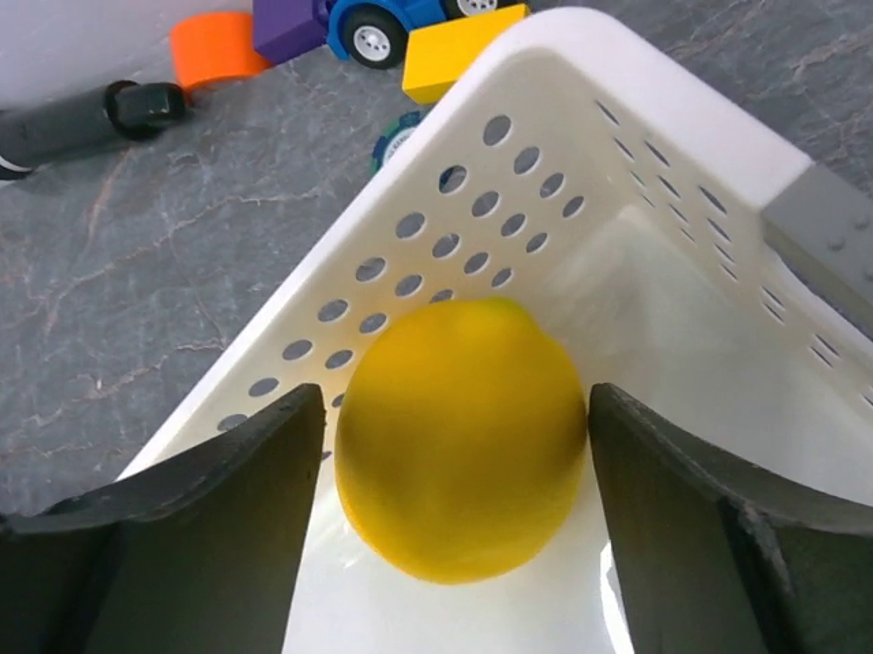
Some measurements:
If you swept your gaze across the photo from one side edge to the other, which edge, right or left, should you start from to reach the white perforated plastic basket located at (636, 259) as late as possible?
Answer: left
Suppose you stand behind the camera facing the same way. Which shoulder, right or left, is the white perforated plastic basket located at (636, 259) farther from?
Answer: left
